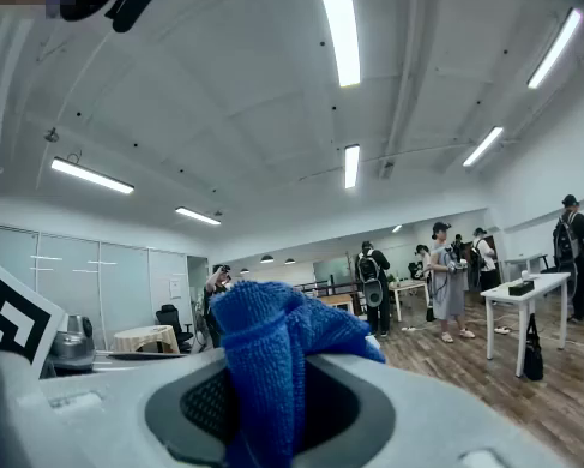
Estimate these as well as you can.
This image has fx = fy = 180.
In the comparison between pixel [174, 269] and pixel [265, 247], the closer to the camera is pixel [174, 269].
From the viewpoint of this photo, pixel [170, 156] is 2.71 meters away.
From the lens, pixel [131, 174] is about 2.62 meters away.
